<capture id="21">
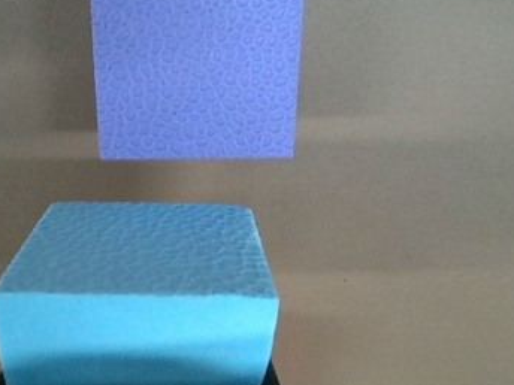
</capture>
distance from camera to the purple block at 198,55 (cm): 16.3
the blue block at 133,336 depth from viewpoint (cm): 12.1
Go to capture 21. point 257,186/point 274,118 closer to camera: point 274,118
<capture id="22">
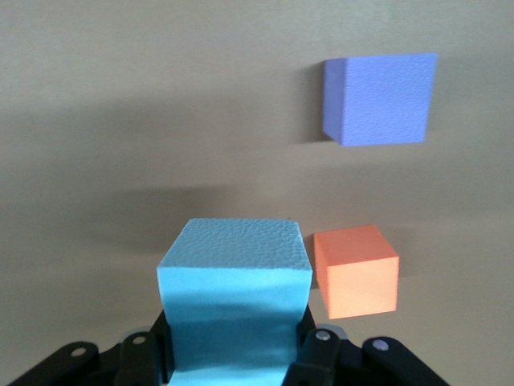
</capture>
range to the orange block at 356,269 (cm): 26.8
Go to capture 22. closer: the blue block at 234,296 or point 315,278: blue block at 234,296
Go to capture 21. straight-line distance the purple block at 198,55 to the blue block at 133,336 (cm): 8.1
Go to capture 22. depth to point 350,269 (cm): 26.8
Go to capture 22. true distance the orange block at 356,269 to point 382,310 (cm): 5.4
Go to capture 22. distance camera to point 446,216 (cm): 31.8
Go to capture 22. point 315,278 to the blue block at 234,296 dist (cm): 23.4
